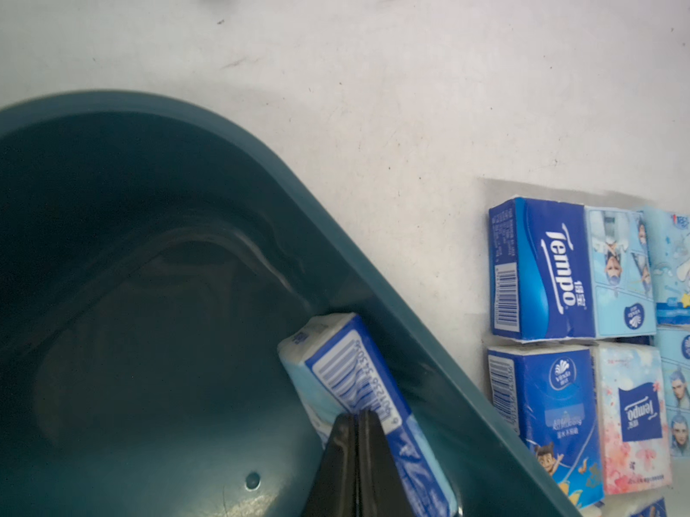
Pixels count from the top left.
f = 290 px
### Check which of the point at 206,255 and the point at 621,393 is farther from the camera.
point at 621,393

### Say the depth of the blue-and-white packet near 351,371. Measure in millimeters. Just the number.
95

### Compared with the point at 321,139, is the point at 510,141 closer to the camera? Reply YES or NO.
NO

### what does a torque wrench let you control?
it lets you control how tightly you turn a bolt or nut.

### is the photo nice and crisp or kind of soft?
it's a little soft and hazy, but things are still easy to make out.

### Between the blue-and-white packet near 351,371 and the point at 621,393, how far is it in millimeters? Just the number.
168

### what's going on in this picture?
a dark gripper is reaching down to a blue and white tissue packet inside a dark teal bin, with more tissue packs sitting on the white surface to the right.

